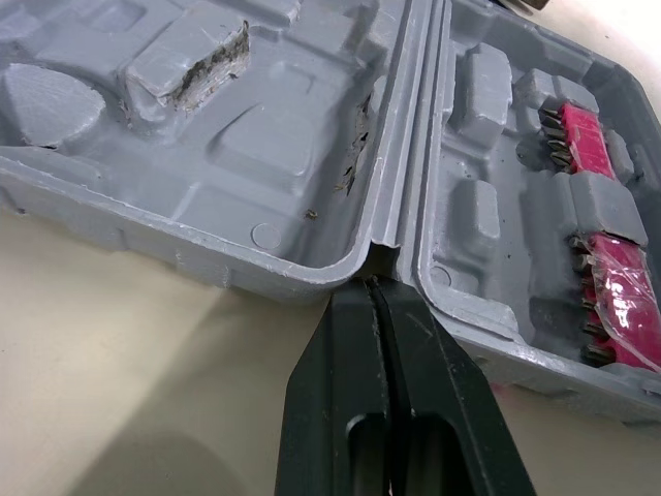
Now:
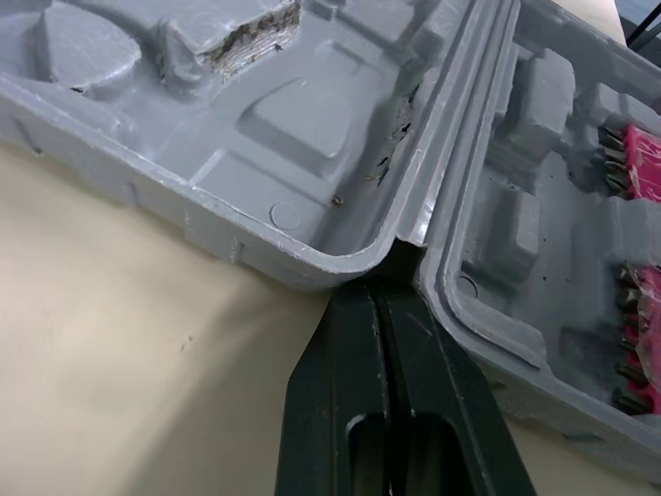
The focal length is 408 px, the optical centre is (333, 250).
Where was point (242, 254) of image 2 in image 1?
moved
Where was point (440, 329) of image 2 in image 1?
on the gripper
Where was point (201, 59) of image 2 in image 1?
moved
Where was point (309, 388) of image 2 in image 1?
on the gripper
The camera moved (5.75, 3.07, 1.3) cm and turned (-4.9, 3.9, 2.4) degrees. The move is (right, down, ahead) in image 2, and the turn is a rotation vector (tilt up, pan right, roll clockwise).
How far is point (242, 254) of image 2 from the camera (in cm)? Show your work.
In image 1: it moved, so can't triangulate
Depth by eye: about 7.6 cm
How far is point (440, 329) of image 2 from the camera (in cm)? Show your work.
In image 1: it moves with the camera, so can't triangulate
Depth by eye: about 7.1 cm
